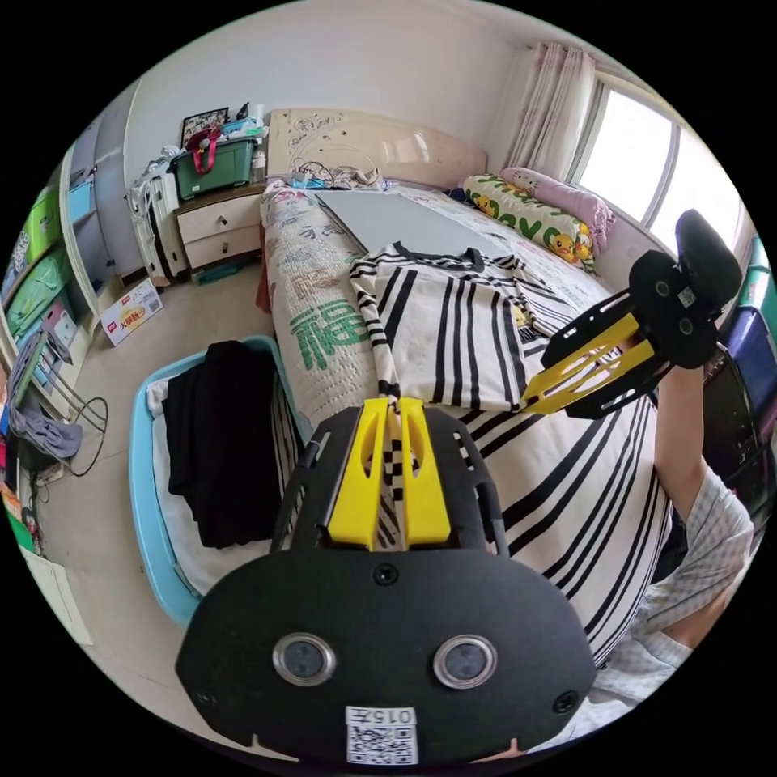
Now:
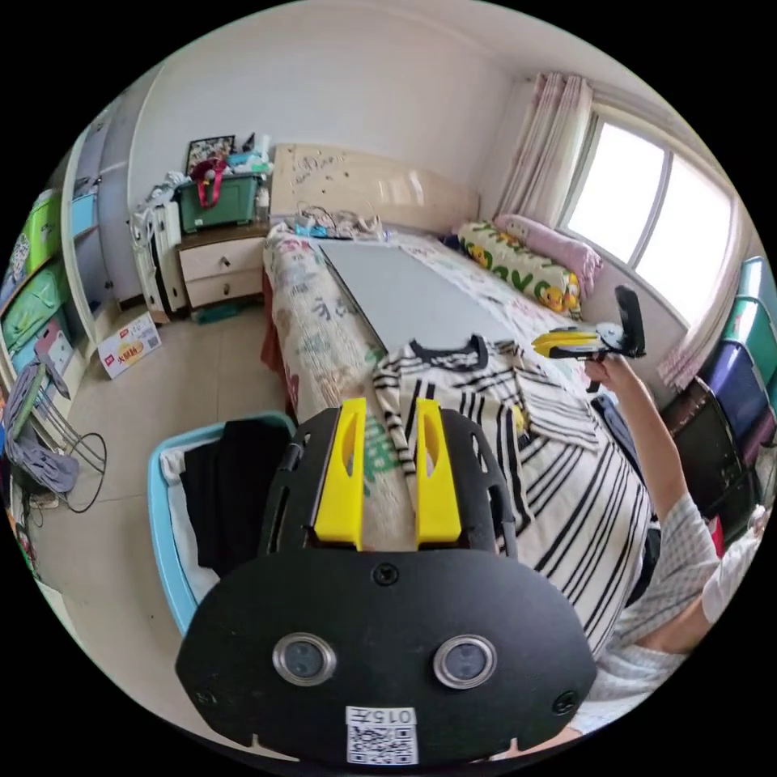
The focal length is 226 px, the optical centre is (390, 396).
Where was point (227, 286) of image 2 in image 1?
[225, 244]
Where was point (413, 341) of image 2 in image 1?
[397, 243]
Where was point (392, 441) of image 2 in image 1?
[361, 317]
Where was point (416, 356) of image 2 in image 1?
[400, 255]
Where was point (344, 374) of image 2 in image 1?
[320, 272]
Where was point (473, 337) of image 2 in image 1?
[469, 249]
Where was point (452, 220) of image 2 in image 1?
[457, 175]
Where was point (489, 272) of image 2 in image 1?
[495, 220]
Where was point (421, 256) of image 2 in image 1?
[422, 201]
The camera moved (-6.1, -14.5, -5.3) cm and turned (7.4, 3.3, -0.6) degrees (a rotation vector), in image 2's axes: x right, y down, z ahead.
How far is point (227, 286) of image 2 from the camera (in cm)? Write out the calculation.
Same point in image 1: (225, 244)
Lens distortion: too large to triangulate
Depth ≈ 120.9 cm
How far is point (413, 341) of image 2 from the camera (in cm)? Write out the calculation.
Same point in image 1: (397, 243)
Lens distortion: too large to triangulate
Depth ≈ 51.8 cm
